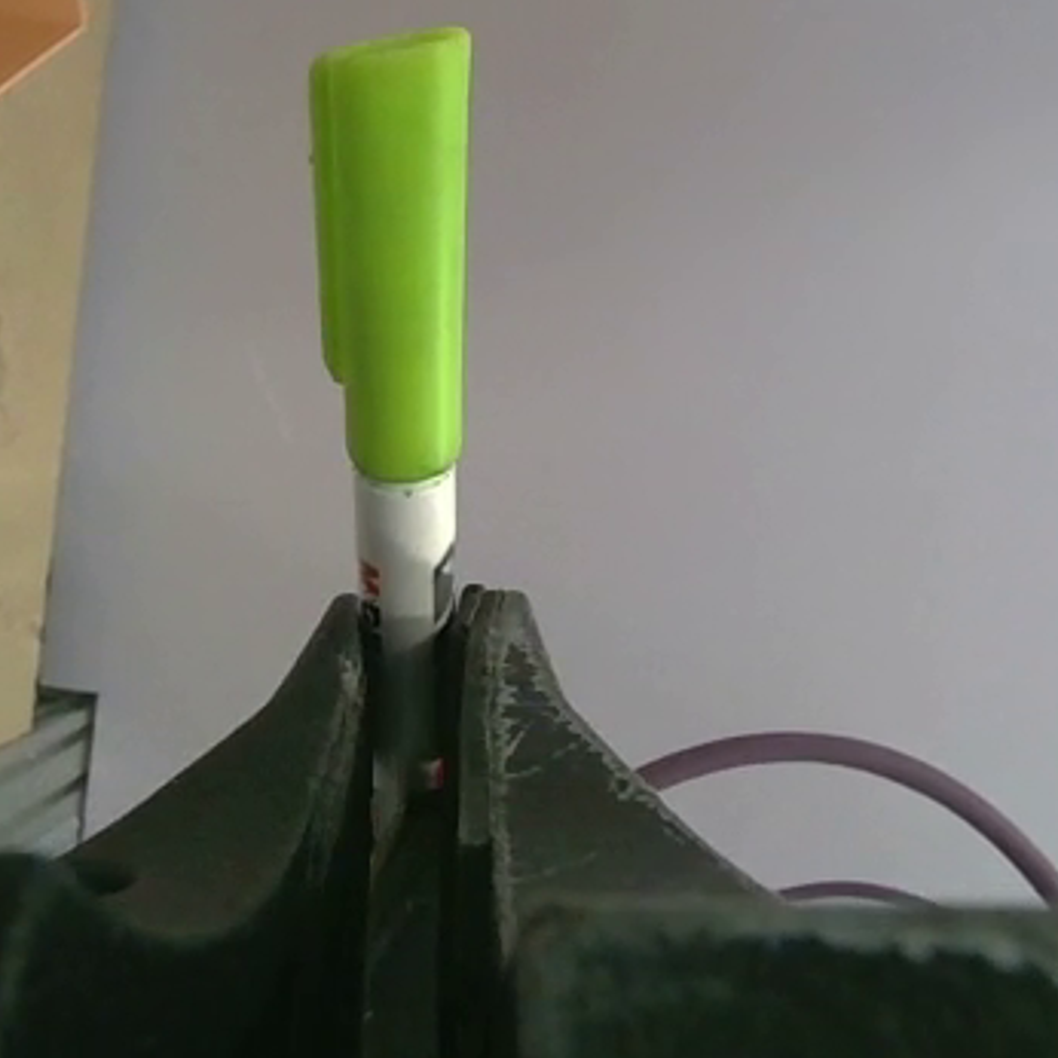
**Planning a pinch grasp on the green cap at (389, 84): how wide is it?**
0.5 inches

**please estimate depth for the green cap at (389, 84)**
4.1 inches

